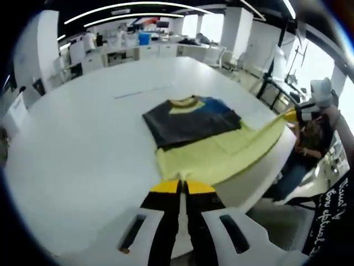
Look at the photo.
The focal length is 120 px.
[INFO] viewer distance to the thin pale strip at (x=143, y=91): 48.5 centimeters
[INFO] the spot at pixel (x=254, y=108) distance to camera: 51.0 centimeters
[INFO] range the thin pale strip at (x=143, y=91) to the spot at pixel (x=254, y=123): 49.8 centimeters
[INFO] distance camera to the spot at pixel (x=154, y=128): 33.5 centimeters
